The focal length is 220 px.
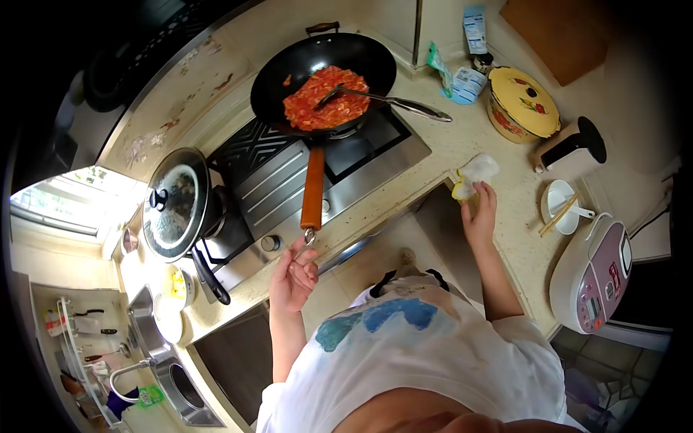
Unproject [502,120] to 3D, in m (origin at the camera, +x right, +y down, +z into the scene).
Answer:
(0.410, -0.277, 0.444)

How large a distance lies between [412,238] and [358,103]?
1.011 m

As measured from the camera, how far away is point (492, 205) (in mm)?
388

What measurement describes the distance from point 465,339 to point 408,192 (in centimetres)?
38.4

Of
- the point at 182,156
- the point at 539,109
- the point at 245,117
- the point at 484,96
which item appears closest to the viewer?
the point at 539,109

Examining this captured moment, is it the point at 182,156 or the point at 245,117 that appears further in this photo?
the point at 245,117

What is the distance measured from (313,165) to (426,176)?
0.301 m

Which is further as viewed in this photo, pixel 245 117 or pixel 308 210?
pixel 245 117

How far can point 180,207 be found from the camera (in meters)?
0.440

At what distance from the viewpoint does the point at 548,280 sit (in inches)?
16.87

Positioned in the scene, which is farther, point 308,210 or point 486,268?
point 486,268

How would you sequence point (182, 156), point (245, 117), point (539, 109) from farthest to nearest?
point (245, 117), point (182, 156), point (539, 109)

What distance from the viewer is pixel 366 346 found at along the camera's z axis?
0.775ft

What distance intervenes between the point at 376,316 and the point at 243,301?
0.425m

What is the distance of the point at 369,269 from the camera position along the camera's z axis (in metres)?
1.263

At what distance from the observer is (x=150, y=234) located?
1.363ft

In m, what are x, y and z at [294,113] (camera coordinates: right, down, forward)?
(-0.138, -0.274, 0.495)

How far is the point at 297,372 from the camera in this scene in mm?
259

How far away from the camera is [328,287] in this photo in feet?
3.888

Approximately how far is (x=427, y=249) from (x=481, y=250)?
0.967 meters

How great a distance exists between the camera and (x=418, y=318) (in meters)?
0.255

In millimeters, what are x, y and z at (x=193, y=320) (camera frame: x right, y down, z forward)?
(-524, 326, 558)

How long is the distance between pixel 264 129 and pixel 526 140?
802 millimetres
